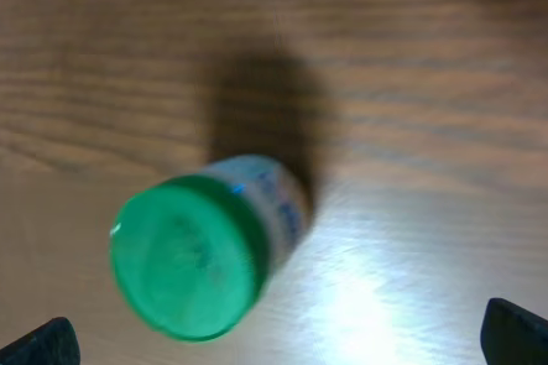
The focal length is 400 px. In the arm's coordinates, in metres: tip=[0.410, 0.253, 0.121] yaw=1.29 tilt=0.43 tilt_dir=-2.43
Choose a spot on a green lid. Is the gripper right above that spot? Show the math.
Green lid: pixel (189, 241)
Where the gripper would land: (359, 217)
Error right in the picture: about -0.052 m
Error up in the picture: about 0.005 m, ignoring height (the point only appears below the landing spot because of the viewpoint)
Picture right, in the arm's axes = (cos(yaw), sin(yaw)) = (cos(1.29), sin(1.29)) = (0.277, 0.961)
Picture up, in the arm's axes = (-sin(yaw), cos(yaw)) = (-0.961, 0.277)
Move = error right * picture right + error up * picture up = -0.052 * (0.277, 0.961) + 0.005 * (-0.961, 0.277) = (-0.019, -0.049) m
Goal = tip + move = (0.410, 0.253) + (-0.019, -0.049) = (0.391, 0.204) m
Length of the move = sqrt((-0.019)^2 + (-0.049)^2) = 0.053 m
Lined up (within 0.02 m)? 0.053 >= 0.02, so no
